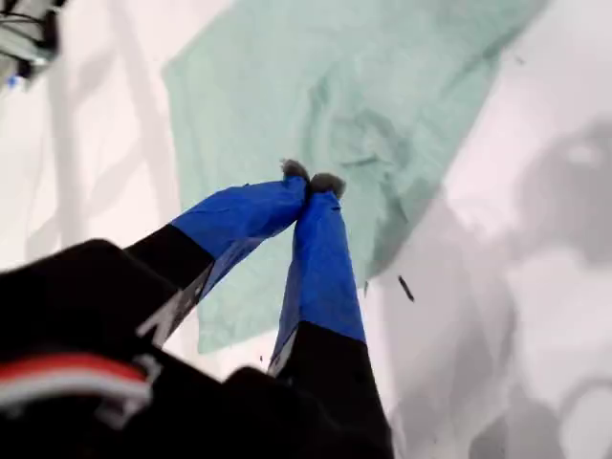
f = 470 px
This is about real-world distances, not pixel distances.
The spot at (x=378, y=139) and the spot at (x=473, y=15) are 8.5 cm apart.
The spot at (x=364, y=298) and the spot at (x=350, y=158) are 9.1 cm apart.
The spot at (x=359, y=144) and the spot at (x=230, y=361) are 18.5 cm apart.
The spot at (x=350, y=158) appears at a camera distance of 30.6 cm.
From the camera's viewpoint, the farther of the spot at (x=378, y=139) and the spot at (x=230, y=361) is the spot at (x=230, y=361).
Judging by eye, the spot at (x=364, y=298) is 29.4 cm from the camera.
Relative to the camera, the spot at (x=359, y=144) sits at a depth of 30.3 cm.
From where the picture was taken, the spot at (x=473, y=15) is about 26.9 cm away.
